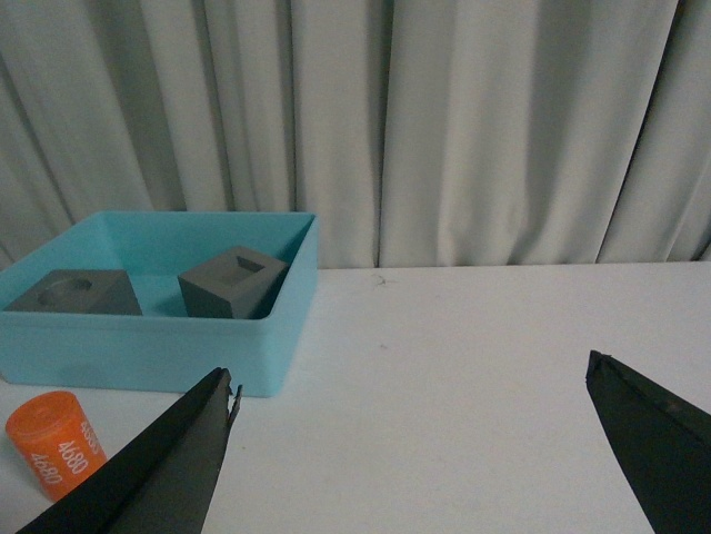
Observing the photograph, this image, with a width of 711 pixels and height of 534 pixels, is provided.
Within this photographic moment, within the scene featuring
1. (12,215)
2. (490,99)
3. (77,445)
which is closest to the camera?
(77,445)

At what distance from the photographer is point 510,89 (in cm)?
52.6

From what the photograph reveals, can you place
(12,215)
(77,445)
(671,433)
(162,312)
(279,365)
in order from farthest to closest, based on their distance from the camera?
1. (12,215)
2. (162,312)
3. (279,365)
4. (77,445)
5. (671,433)

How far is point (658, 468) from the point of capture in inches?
3.16

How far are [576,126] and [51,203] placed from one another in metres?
0.706

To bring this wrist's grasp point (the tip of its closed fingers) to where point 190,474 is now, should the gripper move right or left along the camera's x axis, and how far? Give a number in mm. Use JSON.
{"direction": "left", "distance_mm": 38}

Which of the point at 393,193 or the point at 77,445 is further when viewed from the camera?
the point at 393,193

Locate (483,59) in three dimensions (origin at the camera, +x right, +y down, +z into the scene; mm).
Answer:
(147, -246, 508)

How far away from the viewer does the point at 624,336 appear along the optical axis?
20.43 inches

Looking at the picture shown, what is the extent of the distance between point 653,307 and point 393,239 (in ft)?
1.149

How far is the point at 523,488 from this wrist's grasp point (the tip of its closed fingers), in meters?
0.328

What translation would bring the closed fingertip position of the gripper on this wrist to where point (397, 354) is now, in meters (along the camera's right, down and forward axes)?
(0.038, 0.071, 0.403)

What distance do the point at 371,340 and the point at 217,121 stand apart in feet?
1.098

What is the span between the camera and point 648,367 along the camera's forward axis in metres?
0.474

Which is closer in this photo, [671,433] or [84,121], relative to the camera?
[671,433]

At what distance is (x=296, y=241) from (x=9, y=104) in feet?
1.272

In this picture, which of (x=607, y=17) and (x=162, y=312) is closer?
(x=607, y=17)

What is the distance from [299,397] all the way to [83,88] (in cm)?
44.9

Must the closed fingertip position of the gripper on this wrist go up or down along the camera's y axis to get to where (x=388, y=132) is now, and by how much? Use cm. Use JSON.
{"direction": "up", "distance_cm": 19.5}

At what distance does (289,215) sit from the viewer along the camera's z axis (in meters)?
0.590

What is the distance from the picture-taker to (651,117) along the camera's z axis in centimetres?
52.9

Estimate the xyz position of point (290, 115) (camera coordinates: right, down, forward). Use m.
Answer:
(-0.082, -0.194, 0.547)

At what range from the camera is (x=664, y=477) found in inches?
3.11

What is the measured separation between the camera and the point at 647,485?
8.4 centimetres

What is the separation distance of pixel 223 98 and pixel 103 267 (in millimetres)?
304

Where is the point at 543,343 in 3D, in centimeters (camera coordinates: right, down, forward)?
(21.8, 8.3, 51.4)

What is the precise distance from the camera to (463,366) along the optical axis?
0.484m
